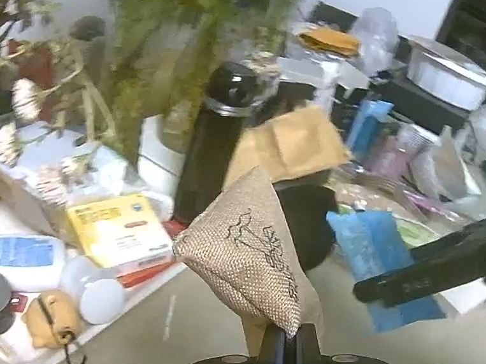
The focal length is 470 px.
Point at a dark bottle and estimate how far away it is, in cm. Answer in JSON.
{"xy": [233, 86], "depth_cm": 53.8}
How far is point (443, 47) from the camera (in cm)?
110.5
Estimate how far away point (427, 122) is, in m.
1.033
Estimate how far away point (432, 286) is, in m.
0.325
